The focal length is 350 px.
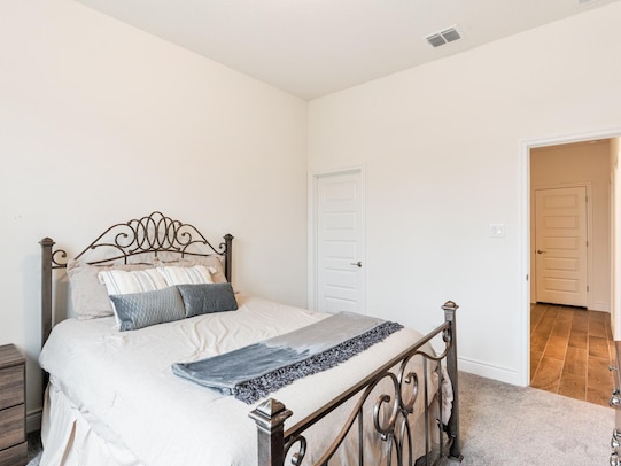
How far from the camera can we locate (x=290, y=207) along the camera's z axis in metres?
4.38

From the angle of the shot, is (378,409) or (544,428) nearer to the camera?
(378,409)

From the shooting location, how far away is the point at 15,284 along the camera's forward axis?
2.27m

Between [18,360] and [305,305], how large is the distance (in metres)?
3.05

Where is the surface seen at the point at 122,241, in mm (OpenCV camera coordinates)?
(-1533, 69, 2816)

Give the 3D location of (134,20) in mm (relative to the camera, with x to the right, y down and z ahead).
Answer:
(-1410, -1708, 2776)

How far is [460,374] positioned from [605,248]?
4412 millimetres

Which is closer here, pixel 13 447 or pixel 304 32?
pixel 13 447

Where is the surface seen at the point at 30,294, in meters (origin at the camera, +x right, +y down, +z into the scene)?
(-1.91, 0.42, 2.34)

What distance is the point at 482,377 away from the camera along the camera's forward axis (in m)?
3.30

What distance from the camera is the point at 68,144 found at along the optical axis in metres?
2.50

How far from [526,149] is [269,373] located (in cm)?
291

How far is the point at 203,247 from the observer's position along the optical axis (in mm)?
3402

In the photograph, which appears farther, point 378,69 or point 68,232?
point 378,69

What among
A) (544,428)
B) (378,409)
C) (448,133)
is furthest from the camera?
(448,133)

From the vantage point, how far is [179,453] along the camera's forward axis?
1149 mm

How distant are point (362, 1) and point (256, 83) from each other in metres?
1.66

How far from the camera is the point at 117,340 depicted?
1910 mm

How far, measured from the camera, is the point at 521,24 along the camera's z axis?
2.95 meters

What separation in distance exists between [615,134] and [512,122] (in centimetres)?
71

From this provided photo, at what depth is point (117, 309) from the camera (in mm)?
2157

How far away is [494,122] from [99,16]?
3.40 meters

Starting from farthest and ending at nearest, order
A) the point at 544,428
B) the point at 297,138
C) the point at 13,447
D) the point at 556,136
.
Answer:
the point at 297,138
the point at 556,136
the point at 544,428
the point at 13,447
